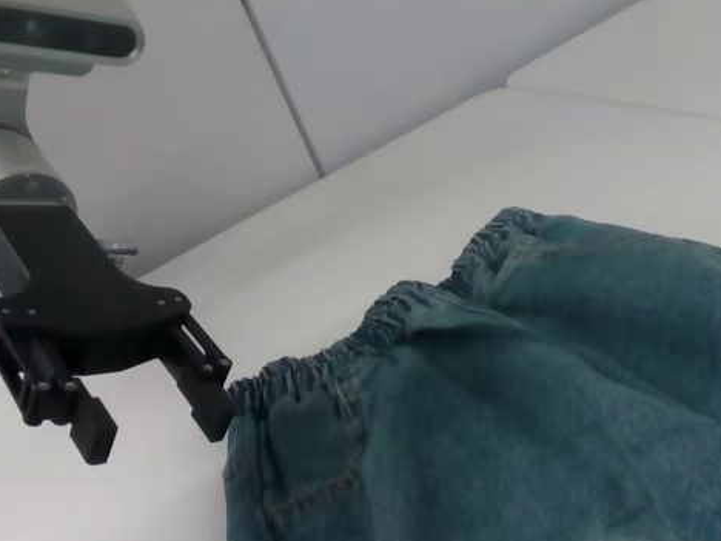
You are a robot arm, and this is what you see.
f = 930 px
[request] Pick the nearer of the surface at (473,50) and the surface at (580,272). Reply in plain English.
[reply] Going with the surface at (580,272).
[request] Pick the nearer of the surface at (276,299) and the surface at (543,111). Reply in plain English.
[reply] Going with the surface at (276,299).
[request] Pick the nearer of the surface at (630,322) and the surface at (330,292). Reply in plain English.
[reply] Going with the surface at (630,322).
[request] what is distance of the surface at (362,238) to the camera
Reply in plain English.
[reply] Estimated at 73.4 cm.
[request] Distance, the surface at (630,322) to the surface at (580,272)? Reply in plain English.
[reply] They're about 3.7 cm apart.
